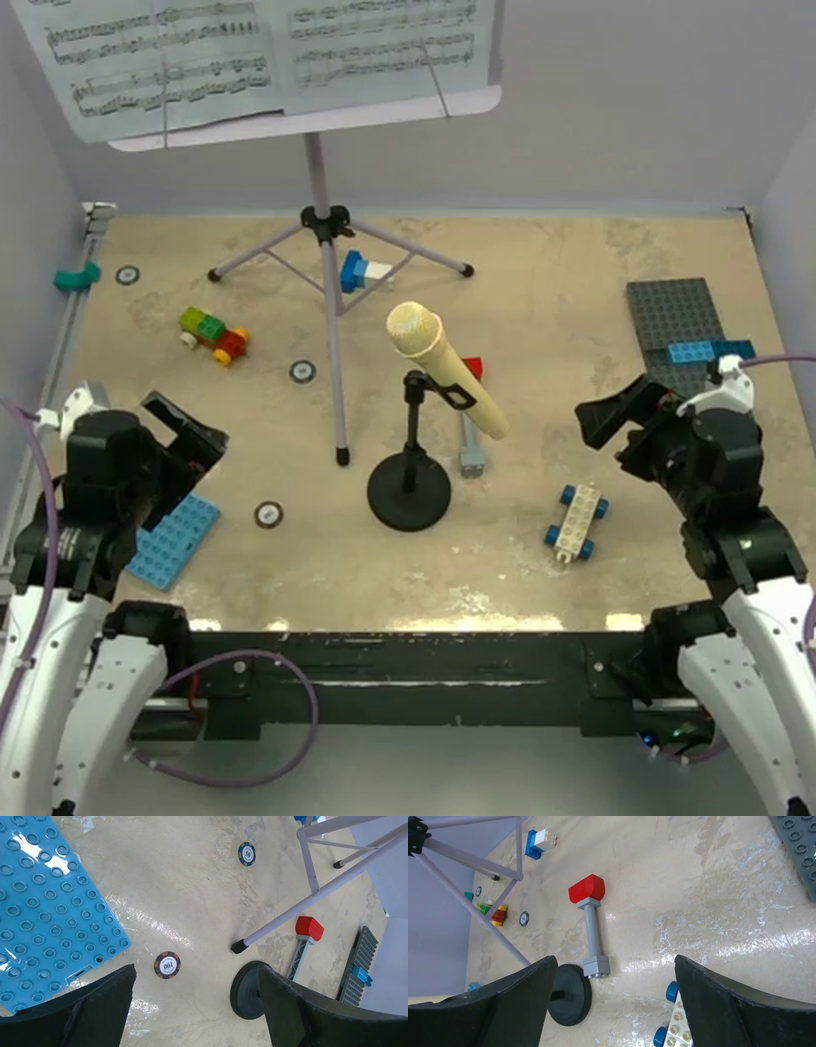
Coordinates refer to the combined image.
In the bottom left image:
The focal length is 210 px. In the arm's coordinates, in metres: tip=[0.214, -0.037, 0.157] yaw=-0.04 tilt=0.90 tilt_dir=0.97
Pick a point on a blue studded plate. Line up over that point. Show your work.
Blue studded plate: at (48, 912)
Going straight down, the gripper lands at: (136, 940)
Offset right in the image ≈ -0.090 m
Offset up in the image ≈ 0.036 m
Image right, in the arm's axes = (cos(yaw), sin(yaw)) = (cos(-0.04), sin(-0.04)) = (0.999, -0.040)
Image up, in the arm's axes = (-sin(yaw), cos(yaw)) = (0.040, 0.999)
Move = offset right × image right + offset up × image up = -0.090 × (0.999, -0.040) + 0.036 × (0.040, 0.999) = (-0.088, 0.040) m
Target = tip + move = (0.214, -0.037) + (-0.088, 0.040) = (0.126, 0.003) m
Distance to move = √((-0.088)² + 0.040²) = 0.097 m
Lined up already (within 0.02 m)? 0.097 ≥ 0.02, so no
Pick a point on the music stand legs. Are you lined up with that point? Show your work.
Music stand legs: at (278, 919)
Going straight down, the gripper lands at: (136, 940)
Offset right in the image ≈ 0.193 m
Offset up in the image ≈ 0.027 m
Image right, in the arm's axes = (cos(yaw), sin(yaw)) = (cos(-0.04), sin(-0.04)) = (0.999, -0.040)
Image up, in the arm's axes = (-sin(yaw), cos(yaw)) = (0.040, 0.999)
Move = offset right × image right + offset up × image up = 0.193 × (0.999, -0.040) + 0.027 × (0.040, 0.999) = (0.194, 0.019) m
Target = tip + move = (0.214, -0.037) + (0.194, 0.019) = (0.408, -0.018) m
Distance to move = √(0.194² + 0.019²) = 0.195 m
Lined up (within 0.02 m)? 0.195 ≥ 0.02, so no
